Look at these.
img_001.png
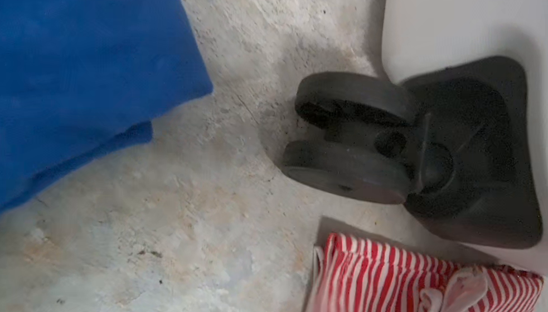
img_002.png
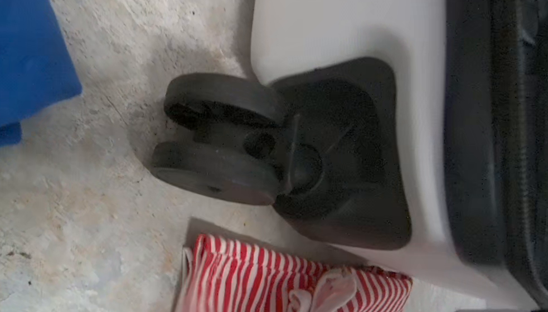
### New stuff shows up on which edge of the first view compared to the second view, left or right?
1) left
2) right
1) left

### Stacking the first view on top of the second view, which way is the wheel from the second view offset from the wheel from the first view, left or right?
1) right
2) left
2) left

